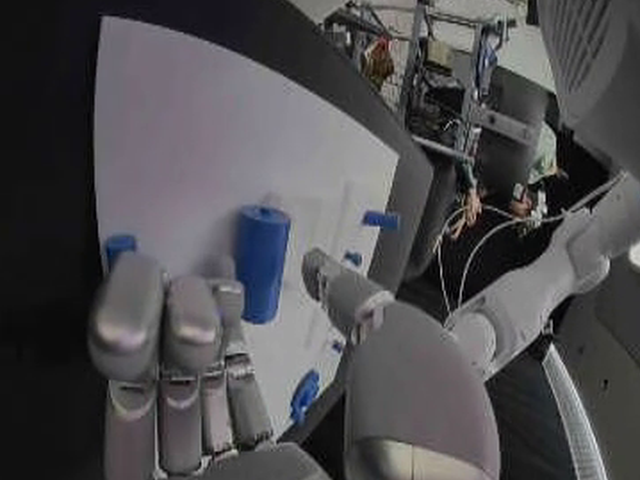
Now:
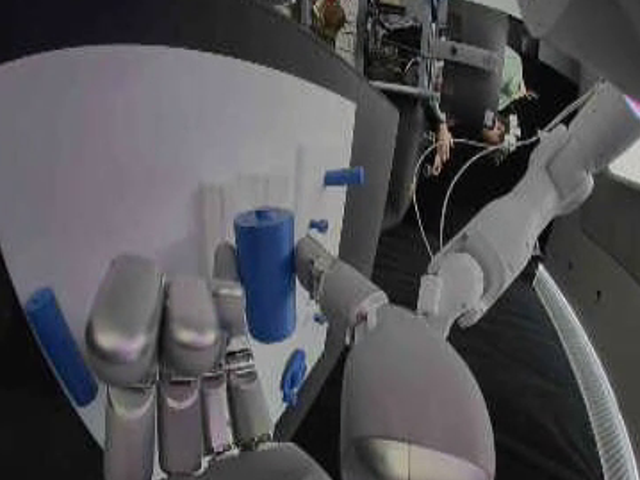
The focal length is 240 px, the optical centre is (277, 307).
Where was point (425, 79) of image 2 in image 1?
[461, 142]
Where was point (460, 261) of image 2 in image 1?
[475, 321]
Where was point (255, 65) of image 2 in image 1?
[321, 99]
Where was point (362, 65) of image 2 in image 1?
[404, 117]
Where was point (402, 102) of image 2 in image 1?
[437, 161]
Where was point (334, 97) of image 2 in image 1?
[380, 143]
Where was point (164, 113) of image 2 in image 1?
[243, 119]
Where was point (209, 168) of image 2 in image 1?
[270, 180]
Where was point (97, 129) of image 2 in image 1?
[186, 113]
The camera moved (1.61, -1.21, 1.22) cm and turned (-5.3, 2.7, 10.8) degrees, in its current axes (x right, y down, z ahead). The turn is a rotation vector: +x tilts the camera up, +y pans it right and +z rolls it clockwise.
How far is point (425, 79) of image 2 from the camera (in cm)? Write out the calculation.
Same point in image 1: (461, 142)
Lens distortion: too large to triangulate
Estimated depth ≈ 82.7 cm
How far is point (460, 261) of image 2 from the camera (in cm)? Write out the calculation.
Same point in image 1: (475, 321)
Lens distortion: too large to triangulate
Estimated depth ≈ 29.5 cm
